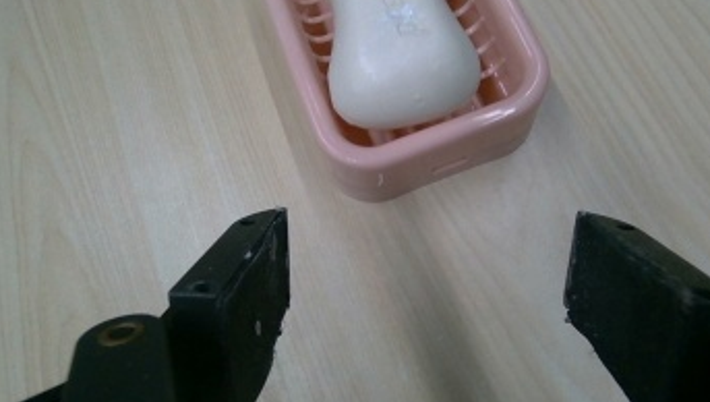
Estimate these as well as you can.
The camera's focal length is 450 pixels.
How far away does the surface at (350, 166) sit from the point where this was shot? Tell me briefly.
The surface at (350, 166) sits about 15.2 cm away.
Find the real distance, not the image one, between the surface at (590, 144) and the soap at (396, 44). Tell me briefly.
Looks like 9.1 cm.
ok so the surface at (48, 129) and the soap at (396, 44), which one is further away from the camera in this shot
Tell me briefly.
the surface at (48, 129)
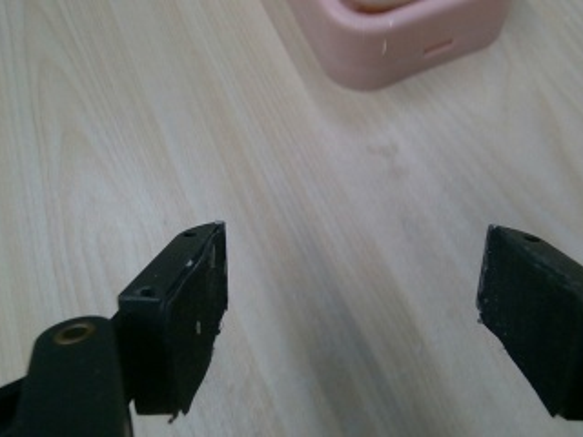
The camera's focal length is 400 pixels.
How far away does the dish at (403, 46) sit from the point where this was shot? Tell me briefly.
The dish at (403, 46) sits about 15.3 cm away.
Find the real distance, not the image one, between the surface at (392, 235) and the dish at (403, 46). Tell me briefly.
Looks like 7.5 cm.
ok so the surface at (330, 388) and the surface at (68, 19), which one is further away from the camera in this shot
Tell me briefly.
the surface at (68, 19)
